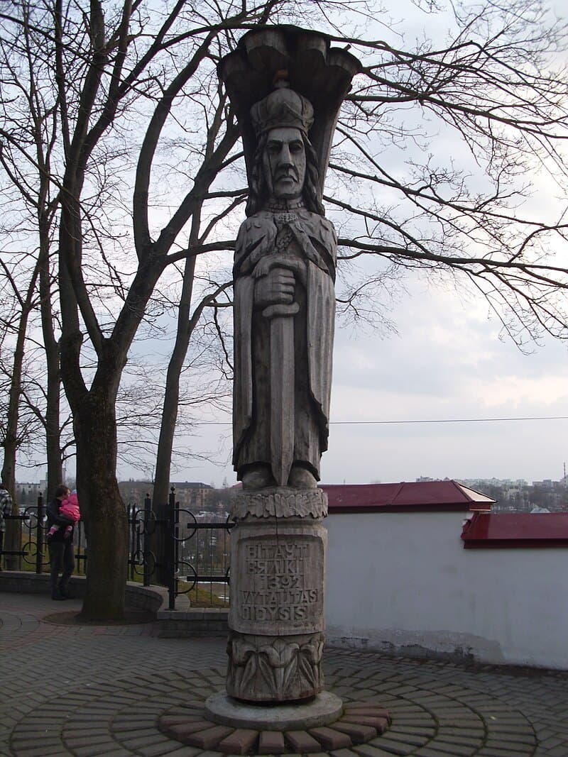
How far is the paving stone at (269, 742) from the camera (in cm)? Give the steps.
Endpoints: (258, 743), (284, 743)
Real size ≈ 13.8 cm
Size in pixels = 284 − 258 = 26 px
Focal length ≈ 720 px
Distance from the camera = focal length × real size / size in pixels = 720 × 13.8 / 26 = 382.2 cm
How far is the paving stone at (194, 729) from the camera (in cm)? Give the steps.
Endpoints: (167, 734), (216, 725)
Real size ≈ 27.9 cm
Size in pixels = √((216 − 167)² + (734 − 725)²) = 50 px
Distance from the camera = focal length × real size / size in pixels = 720 × 27.9 / 50 = 401.8 cm
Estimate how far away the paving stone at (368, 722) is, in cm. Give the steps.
Endpoints: (340, 722), (390, 723)
Real size ≈ 28.7 cm
Size in pixels = √((390 − 340)² + (723 − 722)²) = 50 px
Distance from the camera = focal length × real size / size in pixels = 720 × 28.7 / 50 = 413.3 cm
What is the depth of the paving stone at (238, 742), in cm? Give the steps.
Endpoints: (220, 741), (255, 744)
Real size ≈ 18.5 cm
Size in pixels = √((255 − 220)² + (744 − 741)²) = 35 px
Distance from the camera = focal length × real size / size in pixels = 720 × 18.5 / 35 = 380.6 cm
